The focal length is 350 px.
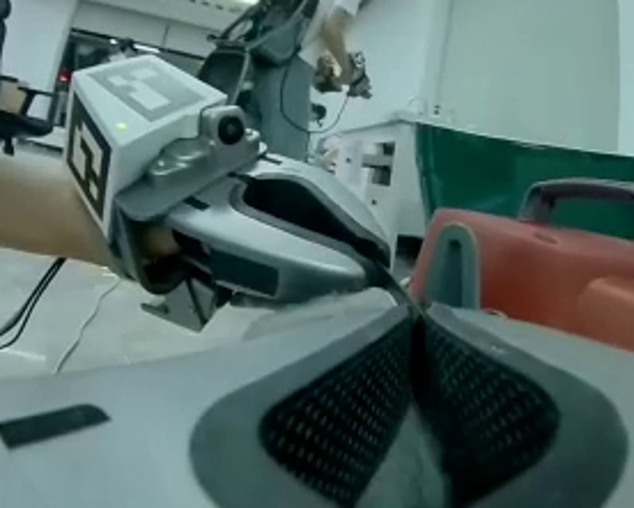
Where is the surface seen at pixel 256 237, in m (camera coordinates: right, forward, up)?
(-0.029, 0.172, 0.007)

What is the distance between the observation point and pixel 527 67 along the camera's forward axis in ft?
4.65

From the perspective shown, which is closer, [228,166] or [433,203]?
[228,166]

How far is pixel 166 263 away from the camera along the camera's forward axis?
0.21m

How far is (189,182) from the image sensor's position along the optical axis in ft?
0.64

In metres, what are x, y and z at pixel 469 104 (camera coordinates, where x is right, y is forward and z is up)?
(0.947, 1.907, 0.919)

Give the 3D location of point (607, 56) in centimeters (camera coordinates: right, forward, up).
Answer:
(121.0, 95.9, 77.8)

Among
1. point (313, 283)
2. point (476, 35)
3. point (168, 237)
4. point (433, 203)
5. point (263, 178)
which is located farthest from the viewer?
point (476, 35)

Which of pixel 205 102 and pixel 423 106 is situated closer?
pixel 205 102

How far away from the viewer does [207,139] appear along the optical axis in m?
0.21

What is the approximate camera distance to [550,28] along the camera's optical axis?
4.030ft

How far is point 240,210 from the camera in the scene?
0.19 metres

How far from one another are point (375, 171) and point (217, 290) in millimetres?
1533

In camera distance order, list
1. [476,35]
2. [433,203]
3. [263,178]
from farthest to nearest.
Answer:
[476,35], [433,203], [263,178]

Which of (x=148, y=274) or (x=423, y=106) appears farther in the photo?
(x=423, y=106)

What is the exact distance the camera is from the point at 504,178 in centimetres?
62.8

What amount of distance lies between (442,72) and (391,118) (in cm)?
108.1

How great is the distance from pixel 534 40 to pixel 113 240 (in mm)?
2007

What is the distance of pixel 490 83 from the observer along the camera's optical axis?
5.591 feet

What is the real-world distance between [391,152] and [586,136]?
0.94 m

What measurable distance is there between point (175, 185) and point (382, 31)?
3.61 metres

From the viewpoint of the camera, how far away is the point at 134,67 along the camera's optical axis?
20.0cm

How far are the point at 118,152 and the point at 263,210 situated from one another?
9.3 cm
